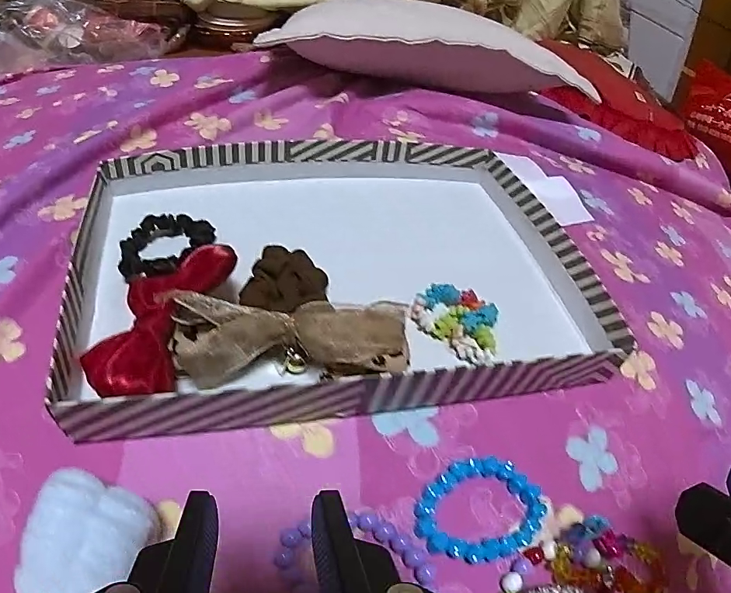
Q1. depth from camera for point x=549, y=558
A) 19.5 cm
B) 9.1 cm
A1. A) 19.5 cm

Q2. Can you measure point x=514, y=553 to point x=537, y=583?
A) 5.2 cm
B) 2.0 cm
C) 3.2 cm
A2. B) 2.0 cm

Q3. I want to know how far point x=537, y=583 is from the camera.
A) 18.9 cm
B) 28.0 cm
A3. A) 18.9 cm

Q4. Calculate the distance from point x=549, y=558 to point x=158, y=136.
A) 138.0 cm
B) 234.6 cm
C) 47.8 cm
D) 81.2 cm
A4. C) 47.8 cm

Q5. What's the z-distance of point x=158, y=136 from the camera?
A) 43.4 cm
B) 117.1 cm
C) 71.3 cm
D) 192.3 cm
A5. A) 43.4 cm

Q6. Depth of point x=131, y=183 from the viewer?
A) 52.7 cm
B) 34.3 cm
A6. B) 34.3 cm

Q7. Can you tell how far point x=49, y=229 is from the camera?
A) 18.0 cm
B) 31.5 cm
C) 55.3 cm
A7. B) 31.5 cm

